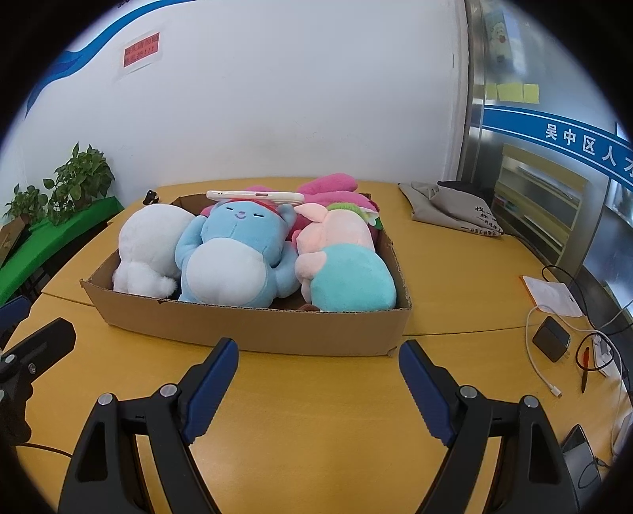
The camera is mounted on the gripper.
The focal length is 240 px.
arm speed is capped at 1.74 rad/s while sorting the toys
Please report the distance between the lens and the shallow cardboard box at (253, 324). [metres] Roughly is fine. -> 0.23
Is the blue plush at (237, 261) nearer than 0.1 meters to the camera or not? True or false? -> False
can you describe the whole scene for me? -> a wooden table holds an open box of colourful stuffed toys, with dark gripper arms reaching in from the front. cables and a black adapter lie on the right, and there are leafy plants on a green surface to the left. behind it all are a white wall and a glass partition with a blue banner.
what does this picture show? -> a cardboard box full of soft plush toys sits on a yellowish wooden table, with robot grippers in front of it.
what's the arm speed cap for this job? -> 1.74 rad/s
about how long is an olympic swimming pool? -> 50 metres
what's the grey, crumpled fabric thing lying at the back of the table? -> a cloth bag
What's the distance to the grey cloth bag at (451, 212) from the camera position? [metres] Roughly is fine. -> 0.60
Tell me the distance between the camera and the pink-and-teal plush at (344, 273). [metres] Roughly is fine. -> 0.24
